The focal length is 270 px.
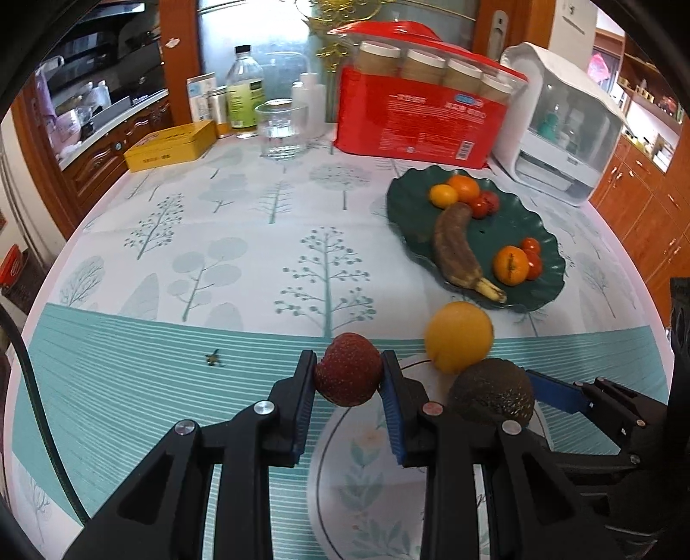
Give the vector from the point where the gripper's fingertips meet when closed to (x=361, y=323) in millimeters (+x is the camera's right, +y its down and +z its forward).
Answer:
(15, -9, 84)

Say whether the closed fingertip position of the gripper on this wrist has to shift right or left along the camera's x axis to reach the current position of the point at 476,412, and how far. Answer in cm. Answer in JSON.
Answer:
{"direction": "right", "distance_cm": 7.5}

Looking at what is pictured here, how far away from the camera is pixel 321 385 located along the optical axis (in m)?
0.10

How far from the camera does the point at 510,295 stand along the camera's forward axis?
0.23m

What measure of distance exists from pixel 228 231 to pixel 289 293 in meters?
0.11

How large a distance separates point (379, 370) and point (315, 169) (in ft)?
1.09

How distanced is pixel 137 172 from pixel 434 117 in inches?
21.92

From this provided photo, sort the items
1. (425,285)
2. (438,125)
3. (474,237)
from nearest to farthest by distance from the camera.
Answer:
(425,285) → (474,237) → (438,125)

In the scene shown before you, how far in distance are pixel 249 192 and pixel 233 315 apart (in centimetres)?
18.4

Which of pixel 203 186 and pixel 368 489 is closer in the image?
pixel 368 489

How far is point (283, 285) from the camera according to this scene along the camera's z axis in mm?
231

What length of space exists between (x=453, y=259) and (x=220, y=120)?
0.51 m

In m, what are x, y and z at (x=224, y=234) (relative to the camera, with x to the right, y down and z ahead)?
(-0.131, -0.064, 0.267)

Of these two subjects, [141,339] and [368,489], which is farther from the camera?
[141,339]

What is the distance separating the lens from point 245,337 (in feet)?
0.65

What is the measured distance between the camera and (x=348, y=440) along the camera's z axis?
16.0 cm

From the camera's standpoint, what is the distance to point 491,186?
33.4cm

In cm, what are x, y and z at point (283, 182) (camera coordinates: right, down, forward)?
(-8.1, -14.9, 33.2)

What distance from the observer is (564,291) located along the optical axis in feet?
0.83

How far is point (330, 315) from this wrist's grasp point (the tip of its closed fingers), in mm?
88

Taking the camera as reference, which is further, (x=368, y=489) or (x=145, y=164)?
(x=145, y=164)

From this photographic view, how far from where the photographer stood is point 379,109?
0.31m

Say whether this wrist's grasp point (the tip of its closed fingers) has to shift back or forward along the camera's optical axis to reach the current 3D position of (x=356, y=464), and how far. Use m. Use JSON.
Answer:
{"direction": "forward", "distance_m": 0.019}

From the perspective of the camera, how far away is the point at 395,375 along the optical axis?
97 millimetres

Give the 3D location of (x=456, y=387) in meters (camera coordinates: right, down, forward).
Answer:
(0.070, 0.059, 0.147)

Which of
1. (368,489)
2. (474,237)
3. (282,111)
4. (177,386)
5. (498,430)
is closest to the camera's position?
(498,430)

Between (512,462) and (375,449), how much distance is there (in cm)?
12.5
